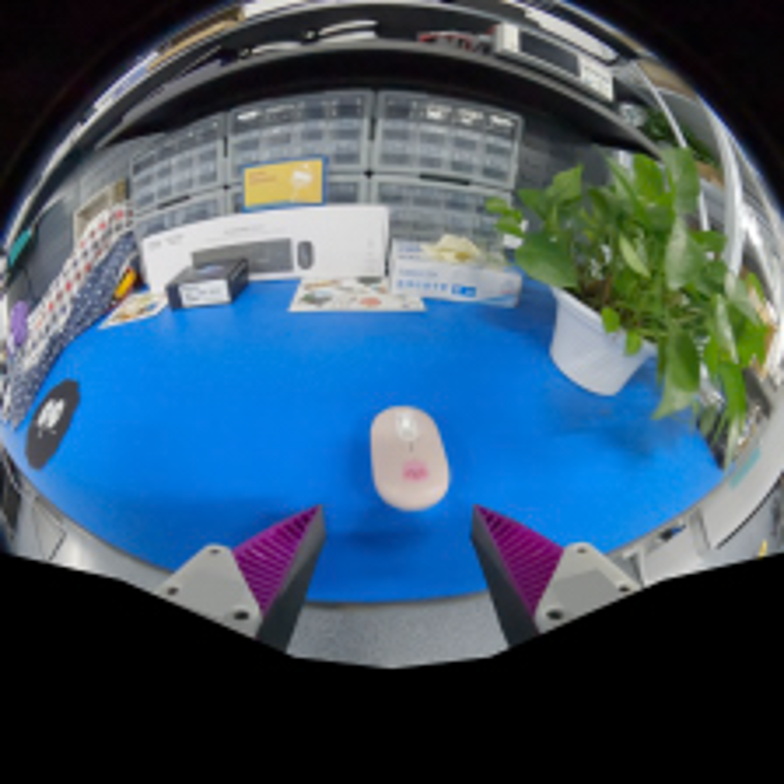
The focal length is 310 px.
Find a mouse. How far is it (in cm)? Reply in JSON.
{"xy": [407, 446], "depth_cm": 23.6}
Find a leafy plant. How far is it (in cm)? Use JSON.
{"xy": [631, 250], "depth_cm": 18.1}
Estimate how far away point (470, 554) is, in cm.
19.9
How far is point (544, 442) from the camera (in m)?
0.284
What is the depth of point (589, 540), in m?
0.200
